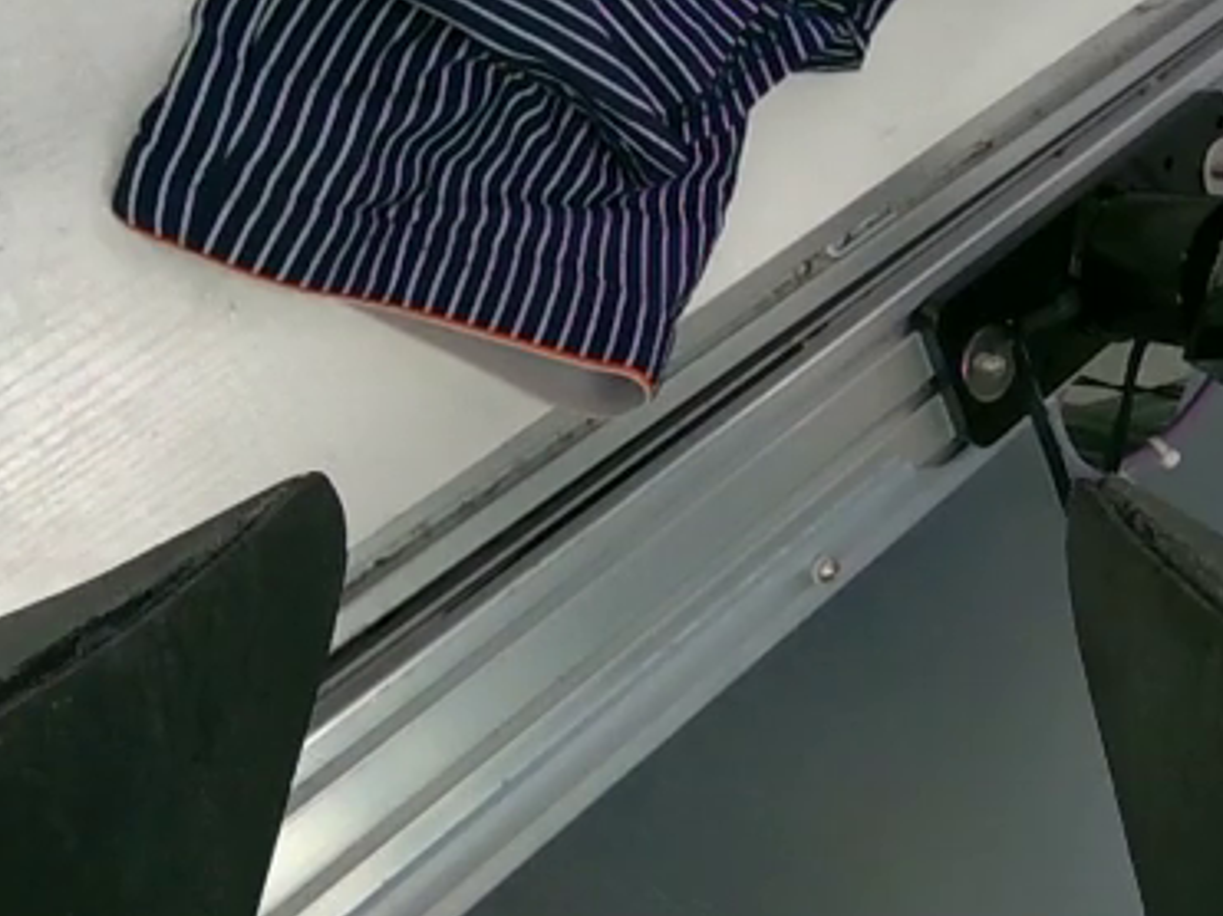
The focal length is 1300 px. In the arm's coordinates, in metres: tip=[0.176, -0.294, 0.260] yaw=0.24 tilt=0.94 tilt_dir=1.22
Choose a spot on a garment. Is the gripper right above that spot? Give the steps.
Garment: pixel (463, 93)
Going straight down, the gripper lands at: (196, 292)
Gap right in the image ≈ 0.067 m
Gap up in the image ≈ 0.052 m
Image right, in the arm's axes = (cos(yaw), sin(yaw)) = (cos(0.24), sin(0.24)) = (0.971, 0.238)
Image up, in the arm's axes = (-sin(yaw), cos(yaw)) = (-0.238, 0.971)
Move = gap right × image right + gap up × image up = 0.067 × (0.971, 0.238) + 0.052 × (-0.238, 0.971) = (0.053, 0.066) m
New position = tip + move = (0.176, -0.294) + (0.053, 0.066) = (0.229, -0.228) m
Distance to move = √(0.053² + 0.066²) = 0.085 m
Lined up (within 0.02 m)? 0.085 ≥ 0.02, so no
